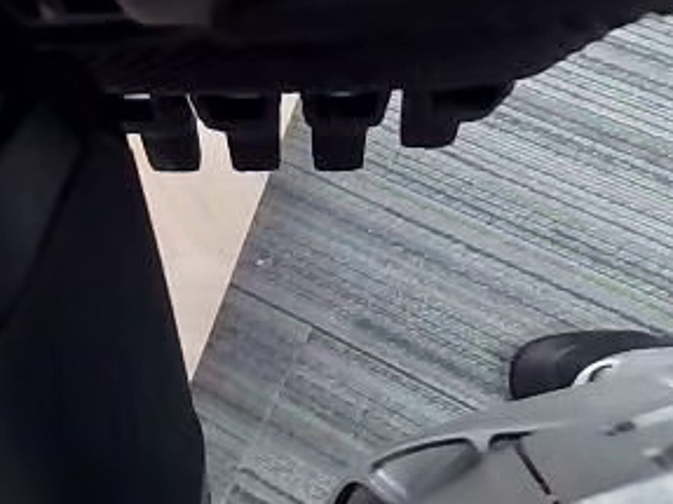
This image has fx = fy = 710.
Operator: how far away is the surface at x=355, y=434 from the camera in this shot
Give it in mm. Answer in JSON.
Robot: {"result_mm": 602}
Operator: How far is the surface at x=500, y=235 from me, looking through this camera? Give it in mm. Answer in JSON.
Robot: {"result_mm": 607}
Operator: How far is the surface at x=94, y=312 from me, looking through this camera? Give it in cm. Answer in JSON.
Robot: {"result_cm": 5.9}
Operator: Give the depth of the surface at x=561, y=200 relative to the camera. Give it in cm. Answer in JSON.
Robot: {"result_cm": 60.4}
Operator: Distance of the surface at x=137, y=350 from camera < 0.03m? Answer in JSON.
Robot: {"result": false}
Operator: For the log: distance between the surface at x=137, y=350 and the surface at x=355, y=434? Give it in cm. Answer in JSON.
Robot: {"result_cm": 55.6}
